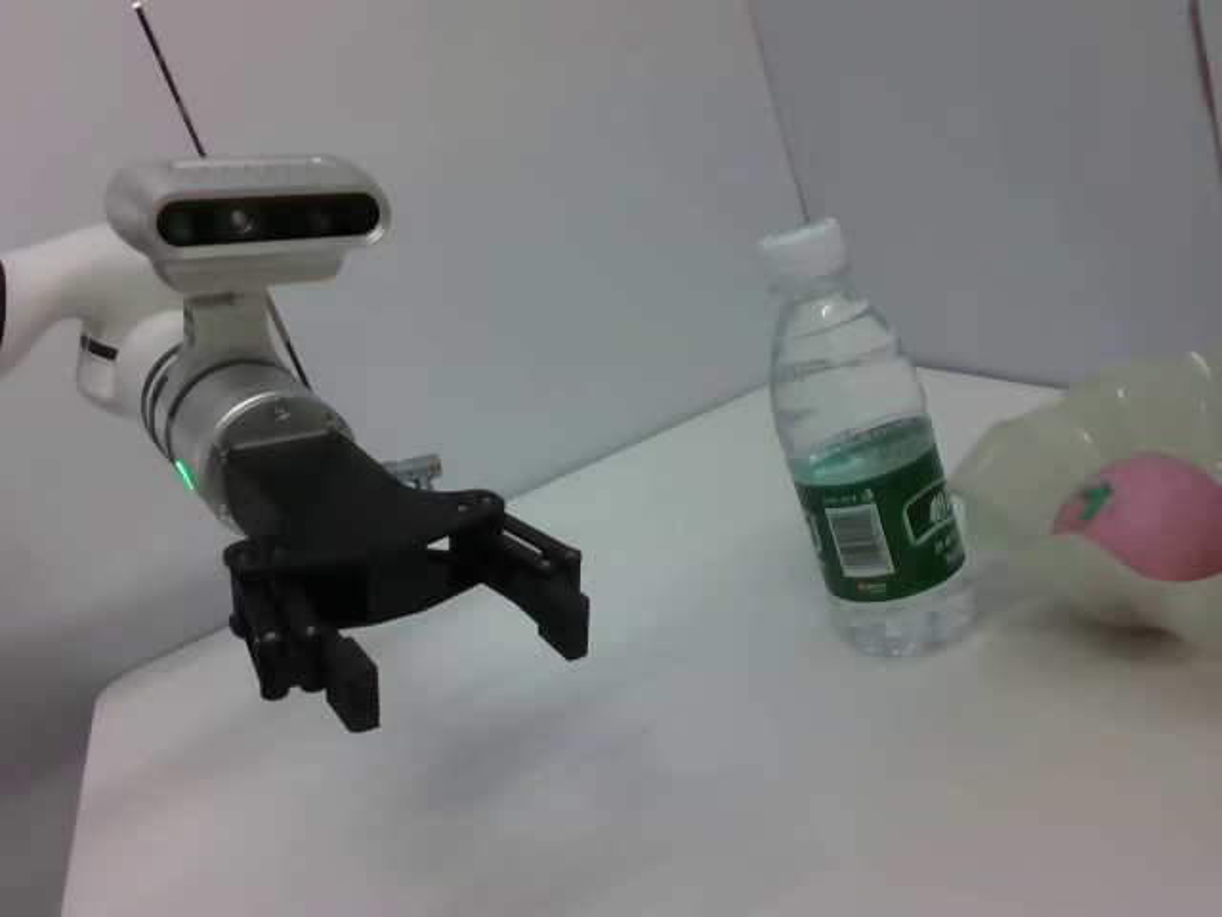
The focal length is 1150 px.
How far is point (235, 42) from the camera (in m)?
0.745
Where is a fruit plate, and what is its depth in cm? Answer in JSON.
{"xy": [1152, 405], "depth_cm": 52.9}
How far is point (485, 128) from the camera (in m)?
0.814
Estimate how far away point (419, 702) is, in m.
0.594
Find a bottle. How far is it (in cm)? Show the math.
Location: (850, 411)
Endpoints: (798, 229), (919, 651)
Size in the image = √((919 − 798)² + (651 − 229)²) = 439 px
Physical size ≈ 17.8 cm
Distance from the camera = focal length × physical size ÷ size in the image = 1150 × 17.8 ÷ 439 = 46.6 cm
